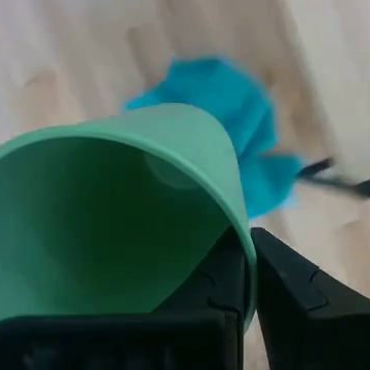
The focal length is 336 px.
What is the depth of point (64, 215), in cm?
13.2
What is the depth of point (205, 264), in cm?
7.7
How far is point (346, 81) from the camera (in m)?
0.219
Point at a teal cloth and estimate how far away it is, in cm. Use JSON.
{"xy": [234, 93], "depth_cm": 32.6}
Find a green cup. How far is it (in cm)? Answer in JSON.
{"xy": [101, 206], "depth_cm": 15.2}
